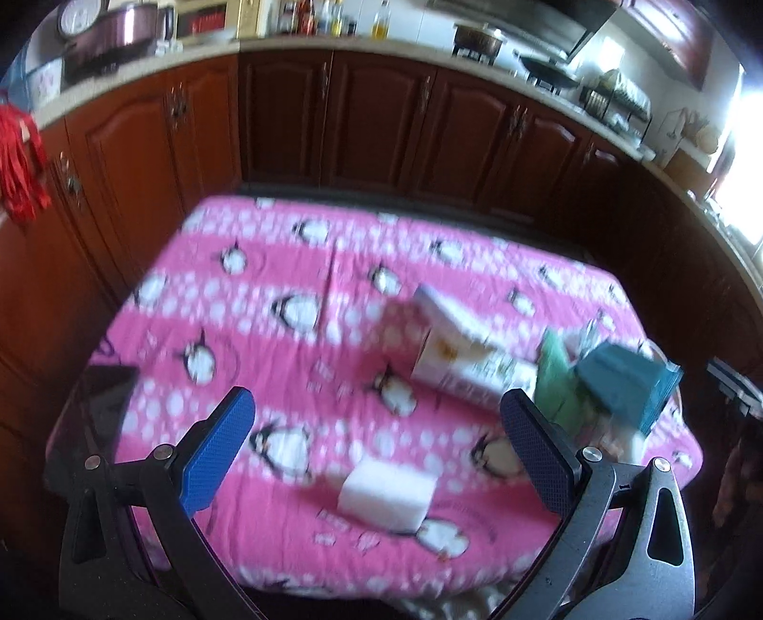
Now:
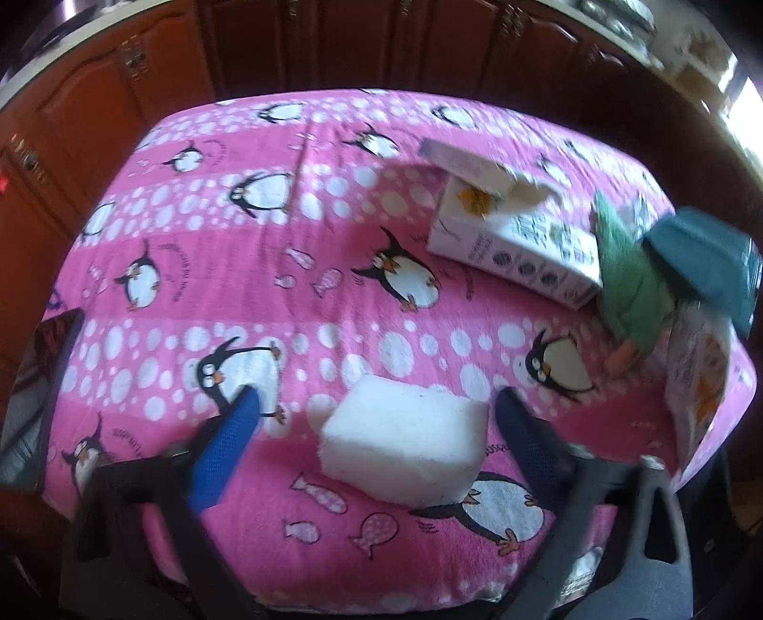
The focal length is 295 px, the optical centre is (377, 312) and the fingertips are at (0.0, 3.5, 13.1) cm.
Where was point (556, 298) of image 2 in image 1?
[498, 412]
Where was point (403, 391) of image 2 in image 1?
[387, 466]
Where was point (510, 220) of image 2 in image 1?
[469, 362]
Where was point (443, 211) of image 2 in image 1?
[425, 351]
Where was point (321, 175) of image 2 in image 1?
[341, 305]
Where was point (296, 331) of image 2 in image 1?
[321, 422]
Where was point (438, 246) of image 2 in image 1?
[419, 374]
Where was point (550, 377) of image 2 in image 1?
[488, 463]
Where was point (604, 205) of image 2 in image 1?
[550, 340]
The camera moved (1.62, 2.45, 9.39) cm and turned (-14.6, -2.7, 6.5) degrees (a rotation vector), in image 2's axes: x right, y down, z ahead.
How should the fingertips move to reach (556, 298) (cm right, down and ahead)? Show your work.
Match in image 1: (498, 412)
Lens distortion: too large to triangulate
Depth by eye ≈ 17.2 cm
Right of the camera ≈ 12.0 cm
Down from the camera ≈ -0.9 cm
From the fingertips = (right, down, depth) - fingertips = (12.0, -0.9, 17.2) - (0.0, 3.5, 13.1) = (12.0, -4.4, 4.1) cm
Is that point where the fingertips would close? no
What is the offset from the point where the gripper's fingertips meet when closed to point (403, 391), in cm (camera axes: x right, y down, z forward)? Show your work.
Match in image 1: (387, 466)
Lens distortion: too large to triangulate
Depth by eye ≈ 11.5 cm
Right of the camera = (x - centre x) · depth / focal length = (403 - 377) · 11.5 / 295 = 1.0 cm
Down from the camera = (y - centre y) · depth / focal length = (391 - 312) · 11.5 / 295 = 3.1 cm
From the fingertips = (right, down, depth) - fingertips = (1.0, 3.1, 11.5) - (0.0, 3.5, 13.1) = (1.0, -0.4, -1.6) cm
Is that point where the fingertips would close? yes
